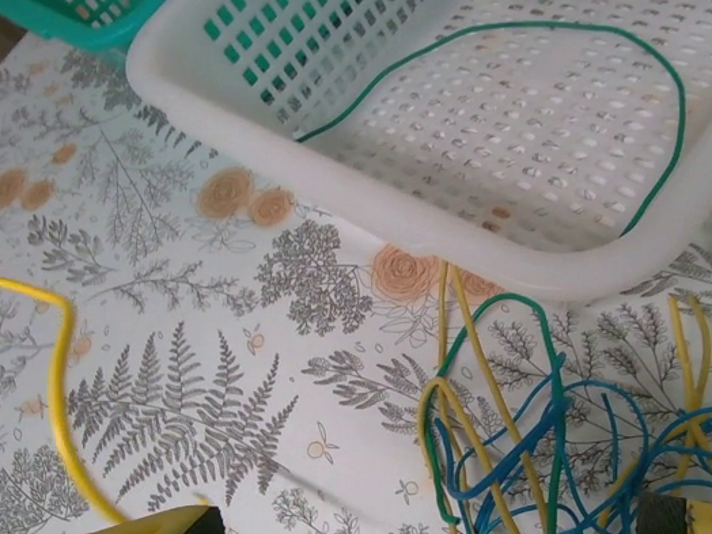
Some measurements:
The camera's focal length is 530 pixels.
When the teal basket at x=69, y=26 is dragged toward the photo's centre, which side of it leads, left or right? right
A vertical line starts at the photo's centre and slides sideways. To cross the teal basket at x=69, y=26 before reaching a side edge, which way should it slide, left or right? left
